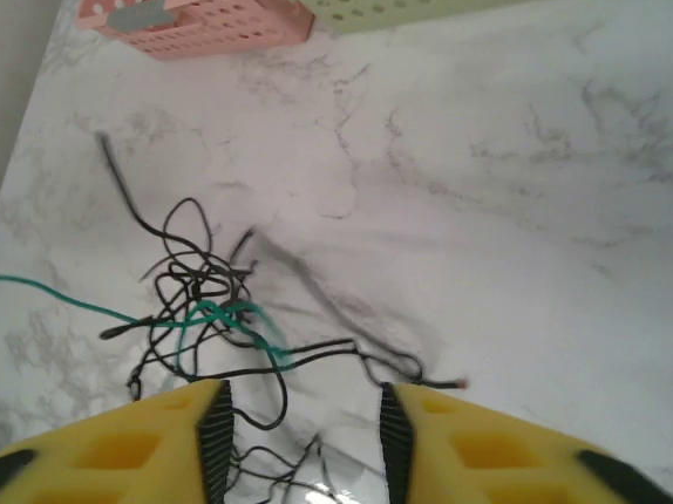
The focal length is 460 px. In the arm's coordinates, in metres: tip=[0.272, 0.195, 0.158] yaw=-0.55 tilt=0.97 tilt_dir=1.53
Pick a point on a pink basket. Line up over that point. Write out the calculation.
Pink basket: pixel (215, 11)
Going straight down, the gripper lands at: (501, 397)
Offset right in the image ~ -0.131 m
Offset up in the image ~ 0.243 m
Image right, in the arm's axes = (cos(yaw), sin(yaw)) = (cos(-0.55), sin(-0.55)) = (0.853, -0.523)
Image up, in the arm's axes = (-sin(yaw), cos(yaw)) = (0.523, 0.853)
Move = offset right * image right + offset up * image up = -0.131 * (0.853, -0.523) + 0.243 * (0.523, 0.853) = (0.015, 0.276) m
Goal = tip + move = (0.272, 0.195) + (0.015, 0.276) = (0.287, 0.471) m
Length of the move = sqrt(0.015**2 + 0.276**2) = 0.276 m
Lined up before the move (within 0.02 m)? 0.276 >= 0.02, so no
